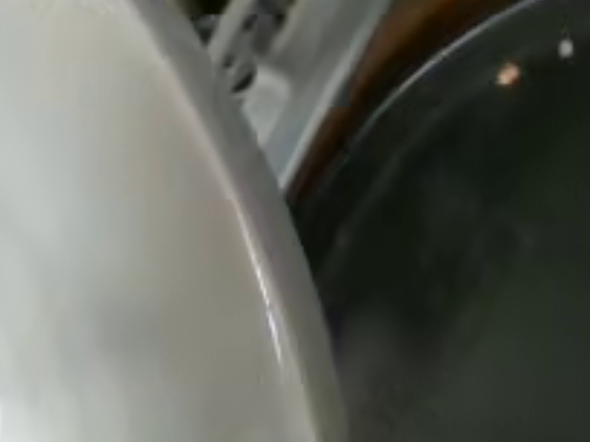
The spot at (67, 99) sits 0.128 m from the camera.
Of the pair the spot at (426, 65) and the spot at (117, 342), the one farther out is the spot at (426, 65).
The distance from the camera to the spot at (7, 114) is 0.135 m.
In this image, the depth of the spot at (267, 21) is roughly 0.351 m.
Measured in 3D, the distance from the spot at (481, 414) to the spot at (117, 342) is 0.252 m.
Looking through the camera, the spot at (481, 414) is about 0.361 m away.
